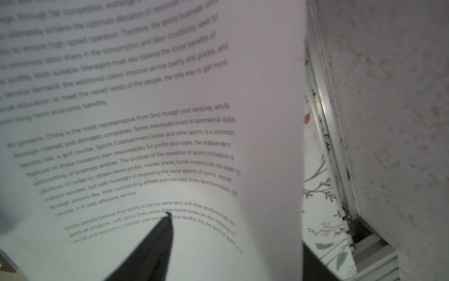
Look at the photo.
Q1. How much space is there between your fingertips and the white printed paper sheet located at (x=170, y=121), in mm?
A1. 69 mm

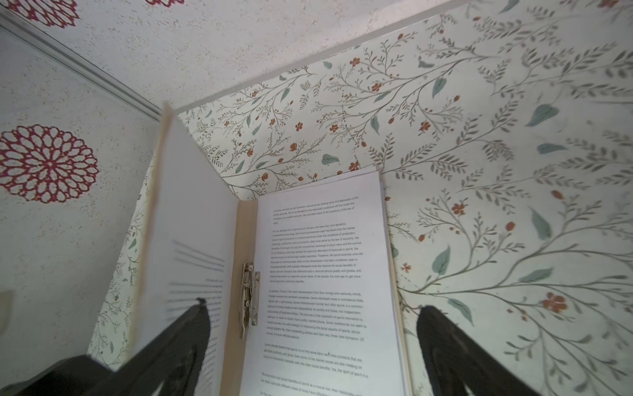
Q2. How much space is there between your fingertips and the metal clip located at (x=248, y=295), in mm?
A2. 290 mm

